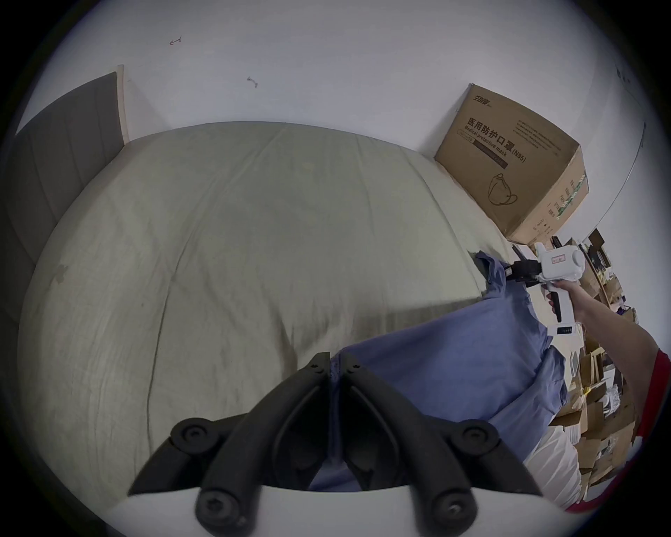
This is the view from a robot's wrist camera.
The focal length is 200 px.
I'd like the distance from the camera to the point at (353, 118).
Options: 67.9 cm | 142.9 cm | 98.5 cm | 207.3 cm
67.9 cm
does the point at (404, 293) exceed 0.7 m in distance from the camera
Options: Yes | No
No
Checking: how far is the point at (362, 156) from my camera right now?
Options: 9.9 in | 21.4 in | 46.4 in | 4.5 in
21.4 in
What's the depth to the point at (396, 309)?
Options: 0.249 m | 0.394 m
0.249 m
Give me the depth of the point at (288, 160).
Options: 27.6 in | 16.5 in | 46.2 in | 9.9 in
16.5 in
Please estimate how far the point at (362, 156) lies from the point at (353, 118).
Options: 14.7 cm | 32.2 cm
32.2 cm
